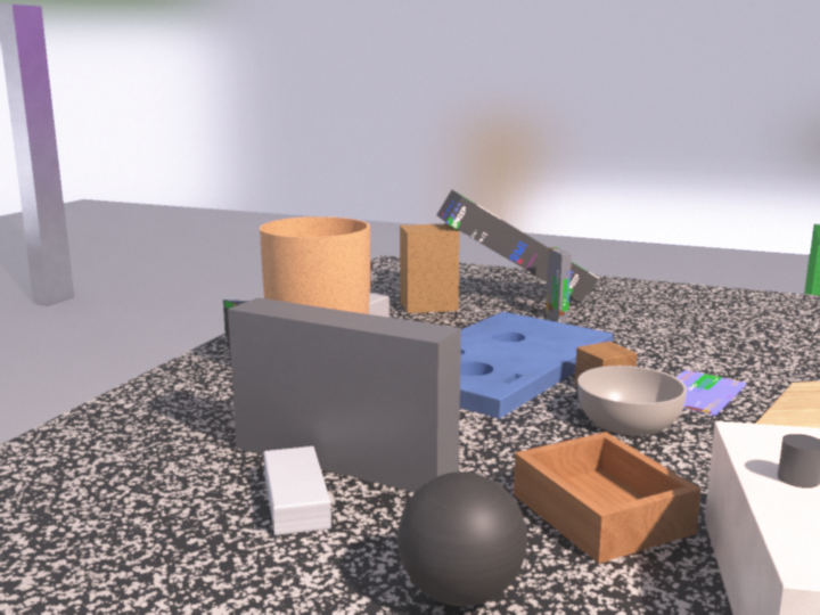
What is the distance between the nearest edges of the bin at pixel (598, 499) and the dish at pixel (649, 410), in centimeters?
5.4 cm

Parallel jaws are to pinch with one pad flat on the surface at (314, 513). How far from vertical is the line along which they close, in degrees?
90 deg

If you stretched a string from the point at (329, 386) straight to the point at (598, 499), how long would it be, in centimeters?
18.6 cm

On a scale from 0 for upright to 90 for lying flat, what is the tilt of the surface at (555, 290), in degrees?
0 deg

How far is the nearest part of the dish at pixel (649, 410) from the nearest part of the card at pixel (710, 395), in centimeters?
1.6 cm

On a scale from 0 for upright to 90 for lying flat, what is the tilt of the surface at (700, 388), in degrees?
90 deg

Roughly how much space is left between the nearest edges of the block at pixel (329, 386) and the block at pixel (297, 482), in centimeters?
0.4 cm

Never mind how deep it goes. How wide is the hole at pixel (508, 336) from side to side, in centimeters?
3.2 cm

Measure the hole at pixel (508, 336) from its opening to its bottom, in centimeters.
1.0 cm

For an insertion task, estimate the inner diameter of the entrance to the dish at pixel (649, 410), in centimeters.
7.7 cm

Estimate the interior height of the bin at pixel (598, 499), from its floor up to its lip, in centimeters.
2.3 cm

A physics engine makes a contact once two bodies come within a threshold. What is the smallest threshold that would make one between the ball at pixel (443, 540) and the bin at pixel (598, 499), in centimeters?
5.0 cm

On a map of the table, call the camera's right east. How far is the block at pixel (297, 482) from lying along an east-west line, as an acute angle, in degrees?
77 deg

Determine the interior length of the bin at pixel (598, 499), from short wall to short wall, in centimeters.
7.6 cm

